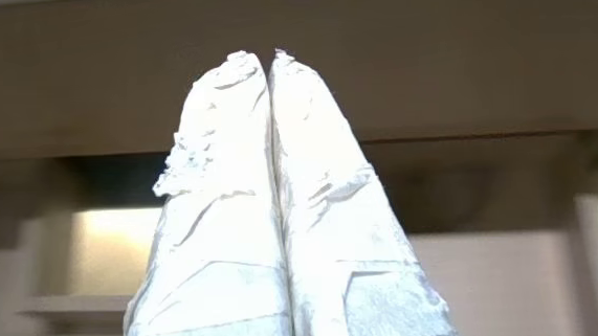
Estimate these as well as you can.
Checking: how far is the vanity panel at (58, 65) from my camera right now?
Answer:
22.5 inches.
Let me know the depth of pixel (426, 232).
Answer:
37.5 inches.
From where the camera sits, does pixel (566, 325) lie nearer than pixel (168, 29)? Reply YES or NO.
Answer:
NO.
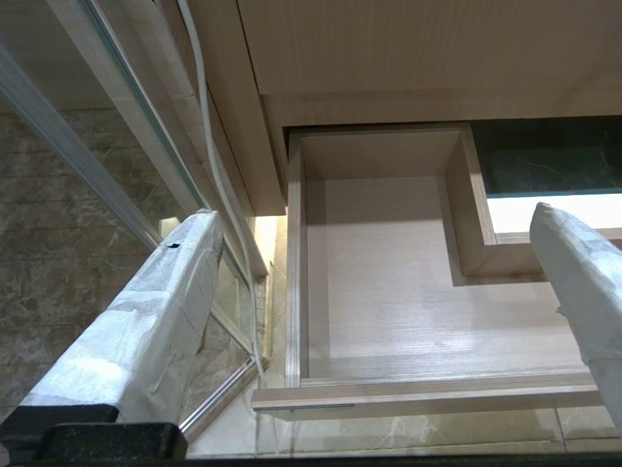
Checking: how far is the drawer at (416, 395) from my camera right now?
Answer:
15.5 inches.
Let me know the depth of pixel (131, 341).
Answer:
3.7 inches.
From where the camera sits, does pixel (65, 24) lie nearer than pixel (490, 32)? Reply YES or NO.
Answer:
YES.
